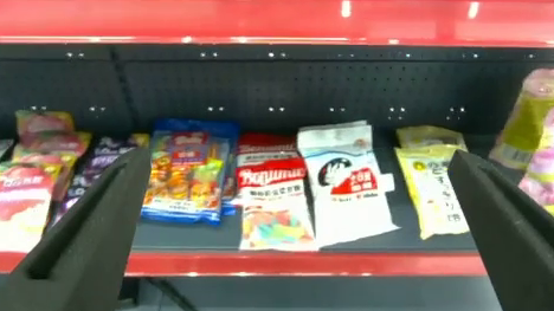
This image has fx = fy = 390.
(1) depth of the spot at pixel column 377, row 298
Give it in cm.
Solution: 96.5
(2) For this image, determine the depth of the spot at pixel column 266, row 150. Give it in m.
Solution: 0.745
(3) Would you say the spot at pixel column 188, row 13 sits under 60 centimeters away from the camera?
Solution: yes
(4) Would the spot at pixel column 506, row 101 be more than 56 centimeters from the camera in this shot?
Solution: yes
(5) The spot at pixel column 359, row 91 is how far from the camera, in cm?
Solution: 75.8
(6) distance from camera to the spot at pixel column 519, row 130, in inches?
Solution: 27.8
